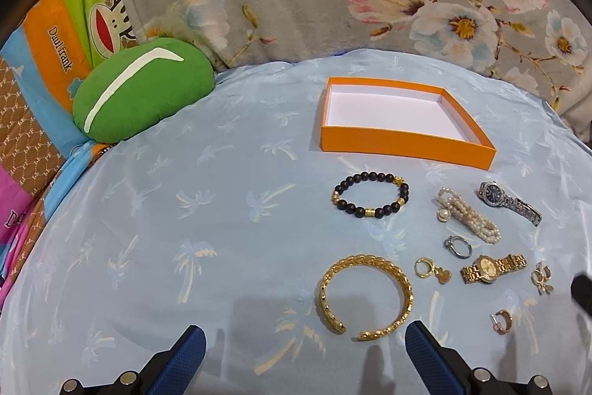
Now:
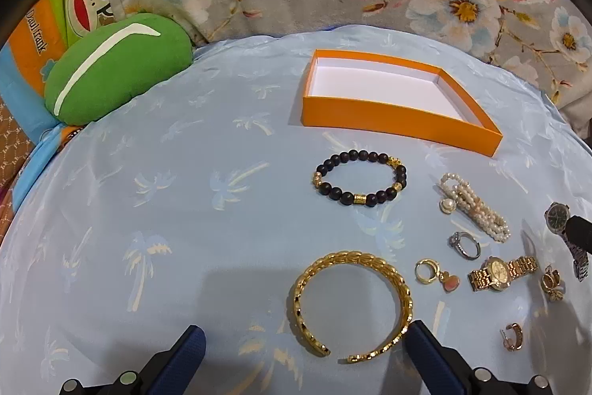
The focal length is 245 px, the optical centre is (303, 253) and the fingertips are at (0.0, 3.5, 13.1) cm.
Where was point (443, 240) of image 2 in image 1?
[439, 242]
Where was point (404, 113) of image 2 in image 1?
[407, 137]
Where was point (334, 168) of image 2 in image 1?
[349, 187]
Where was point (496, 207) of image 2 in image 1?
[487, 215]
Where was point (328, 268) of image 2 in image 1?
[348, 267]
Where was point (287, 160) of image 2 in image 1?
[309, 181]
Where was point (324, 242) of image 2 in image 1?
[343, 247]
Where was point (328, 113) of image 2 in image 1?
[343, 140]
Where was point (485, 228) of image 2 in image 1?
[477, 232]
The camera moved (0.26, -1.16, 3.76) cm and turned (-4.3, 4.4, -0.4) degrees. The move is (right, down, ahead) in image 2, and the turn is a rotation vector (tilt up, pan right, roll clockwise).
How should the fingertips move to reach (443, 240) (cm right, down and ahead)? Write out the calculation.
Same point in image 1: (439, 242)
Lens distortion: noticeable, but triangulation still works here
Without the rotation = (439, 242) rotated by (4.3, -4.4, 0.4) degrees = (416, 225)
Parallax in x = 416 - 443 = -27 px
Pixels from centre = 416 - 303 = 113 px
Depth = (focal length * move right - pixels from centre * move ahead) / parallax = (245 * 0.26 - 113 * 3.76) / (-27) = (63.7 - 424.88) / (-27) = -361.18 / (-27) = 13.4 cm
Right of the camera ≈ 8.7 cm
Down from the camera ≈ -0.8 cm
Offset = (right, down, depth) - fingertips = (8.7, -0.8, 13.4) - (0.0, 3.5, 13.1) = (8.7, -4.3, 0.3) cm
Between the fingers? no
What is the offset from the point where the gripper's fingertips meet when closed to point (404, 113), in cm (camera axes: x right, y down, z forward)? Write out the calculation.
Same point in image 1: (407, 137)
Lens distortion: noticeable, but triangulation still works here
Without the rotation = (407, 137) rotated by (4.3, -4.4, 0.4) degrees = (390, 118)
Parallax in x = 390 - 404 = -14 px
Pixels from centre = 390 - 303 = 87 px
Depth = (focal length * move right - pixels from centre * move ahead) / parallax = (245 * 0.26 - 87 * 3.76) / (-14) = (63.7 - 327.12) / (-14) = -263.42 / (-14) = 18.8 cm
Right of the camera ≈ 9.5 cm
Down from the camera ≈ -13.1 cm
Offset = (right, down, depth) - fingertips = (9.5, -13.1, 18.8) - (0.0, 3.5, 13.1) = (9.5, -16.6, 5.7) cm
Between the fingers? no
